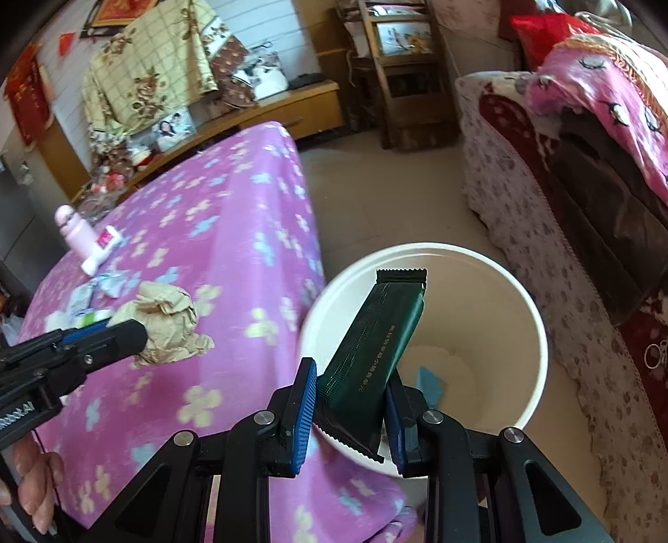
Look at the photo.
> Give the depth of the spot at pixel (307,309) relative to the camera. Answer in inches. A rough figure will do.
It's about 15 inches away.
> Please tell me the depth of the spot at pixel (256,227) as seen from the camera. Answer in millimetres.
303 millimetres, roughly.
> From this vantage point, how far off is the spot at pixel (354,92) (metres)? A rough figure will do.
Maybe 1.40 metres.
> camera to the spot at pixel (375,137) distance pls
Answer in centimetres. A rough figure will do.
145 centimetres, roughly.
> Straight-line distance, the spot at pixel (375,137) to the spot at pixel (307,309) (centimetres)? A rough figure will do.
They're about 140 centimetres apart.
